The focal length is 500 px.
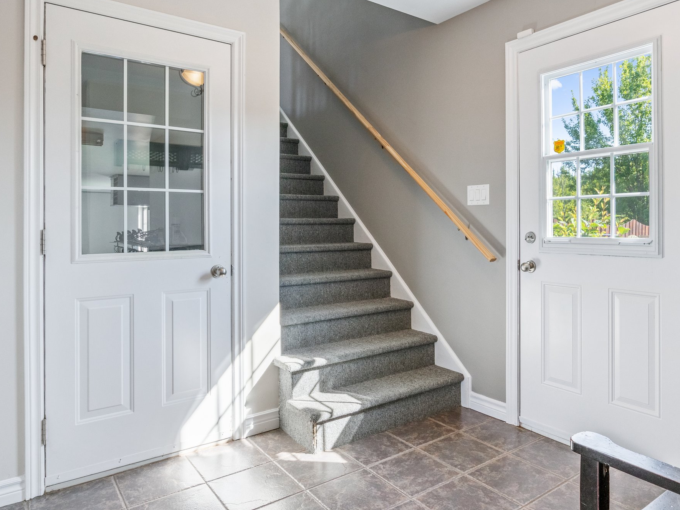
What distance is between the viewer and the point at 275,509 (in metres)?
1.98

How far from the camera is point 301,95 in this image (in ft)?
15.0

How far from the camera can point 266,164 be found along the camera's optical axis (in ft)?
8.70

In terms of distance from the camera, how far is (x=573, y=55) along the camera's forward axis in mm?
2319

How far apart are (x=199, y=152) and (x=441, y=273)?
1.62 m

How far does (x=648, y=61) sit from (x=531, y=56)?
22.9 inches

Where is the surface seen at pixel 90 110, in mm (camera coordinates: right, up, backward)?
(-1083, 630, -2200)

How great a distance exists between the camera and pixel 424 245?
326cm

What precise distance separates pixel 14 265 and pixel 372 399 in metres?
1.72

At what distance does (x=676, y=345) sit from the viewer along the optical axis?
80.8 inches

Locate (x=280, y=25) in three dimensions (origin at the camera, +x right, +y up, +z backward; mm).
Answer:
(-548, 2148, -4598)

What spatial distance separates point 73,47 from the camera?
7.01 ft

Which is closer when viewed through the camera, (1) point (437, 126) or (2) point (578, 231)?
(2) point (578, 231)

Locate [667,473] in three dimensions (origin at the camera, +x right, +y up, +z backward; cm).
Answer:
(57, -38, -86)

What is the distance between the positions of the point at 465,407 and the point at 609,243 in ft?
4.33

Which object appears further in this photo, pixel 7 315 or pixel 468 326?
pixel 468 326

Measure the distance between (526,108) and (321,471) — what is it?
2043mm

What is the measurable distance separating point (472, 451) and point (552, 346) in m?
0.67

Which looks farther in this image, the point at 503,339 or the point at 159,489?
the point at 503,339

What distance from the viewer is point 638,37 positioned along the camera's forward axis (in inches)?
81.9

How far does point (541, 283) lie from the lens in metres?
2.56
